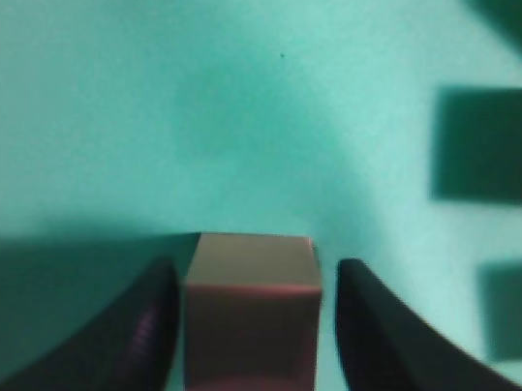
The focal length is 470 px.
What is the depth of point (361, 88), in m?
0.123
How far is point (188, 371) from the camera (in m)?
0.102
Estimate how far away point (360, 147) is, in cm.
12.6
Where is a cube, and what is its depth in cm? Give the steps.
Pixel: (253, 285)
Edge pixels: (185, 316), (317, 318)
Span in the image = sqrt((317 - 185)^2 + (318 - 316)^2) = 132 px
Physical span: about 2.8 cm
Distance from the camera = focal length * physical span / span in the image = 470 * 2.8 / 132 = 10.0 cm
